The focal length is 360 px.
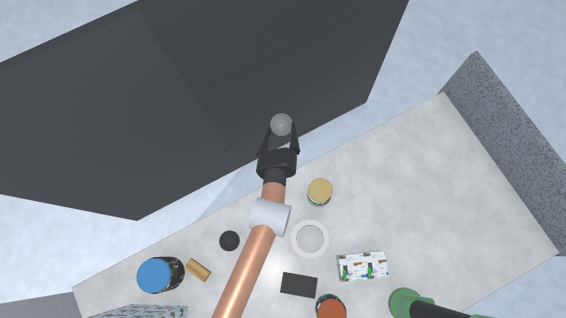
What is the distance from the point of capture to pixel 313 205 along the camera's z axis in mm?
1006

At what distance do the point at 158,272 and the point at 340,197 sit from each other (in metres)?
0.522

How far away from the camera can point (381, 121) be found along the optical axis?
1772mm

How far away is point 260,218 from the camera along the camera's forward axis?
708 mm

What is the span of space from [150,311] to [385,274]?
58.6cm

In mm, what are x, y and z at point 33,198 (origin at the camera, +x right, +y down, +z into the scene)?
(-722, 115, 1046)

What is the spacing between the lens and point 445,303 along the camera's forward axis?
3.088 ft

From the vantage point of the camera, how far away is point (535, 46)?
1834mm

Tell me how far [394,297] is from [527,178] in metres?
0.477

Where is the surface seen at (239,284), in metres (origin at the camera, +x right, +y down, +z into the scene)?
(-0.081, 0.237, 0.673)

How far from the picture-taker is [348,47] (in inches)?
45.61

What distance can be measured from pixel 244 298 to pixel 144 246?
3.823ft

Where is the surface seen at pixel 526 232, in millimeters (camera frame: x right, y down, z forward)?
(680, 206, 976)

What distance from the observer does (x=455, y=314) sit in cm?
60.3

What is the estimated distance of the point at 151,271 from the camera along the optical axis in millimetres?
892

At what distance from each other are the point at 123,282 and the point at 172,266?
7.81 inches

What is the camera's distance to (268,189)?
29.66 inches
